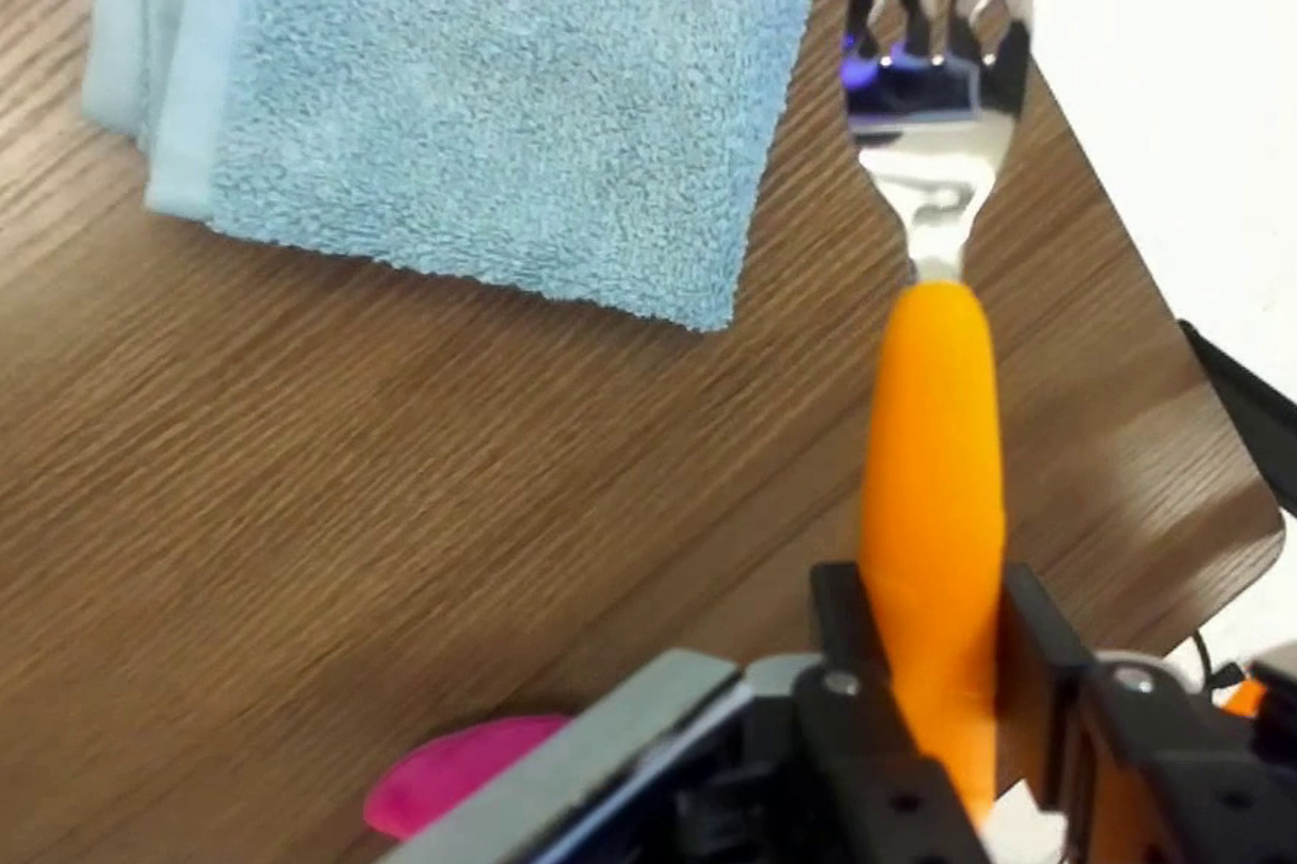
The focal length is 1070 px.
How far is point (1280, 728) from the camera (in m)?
0.129
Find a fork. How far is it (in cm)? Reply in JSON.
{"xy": [933, 99], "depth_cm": 16.8}
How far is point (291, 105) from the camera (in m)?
0.264
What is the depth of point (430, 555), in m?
0.333
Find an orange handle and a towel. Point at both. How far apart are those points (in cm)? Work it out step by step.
Orange handle: at (933, 513), depth ≈ 16.0 cm
Towel: at (500, 138), depth ≈ 28.3 cm
Gap across the image ≈ 13.8 cm
Depth gap = 28.3 − 16.0 = 12.3 cm
Total distance = √(gap across the image² + depth gap²) = √(13.8² + 12.3²) = 18.5 cm
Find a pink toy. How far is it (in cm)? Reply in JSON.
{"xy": [436, 777], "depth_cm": 31.8}
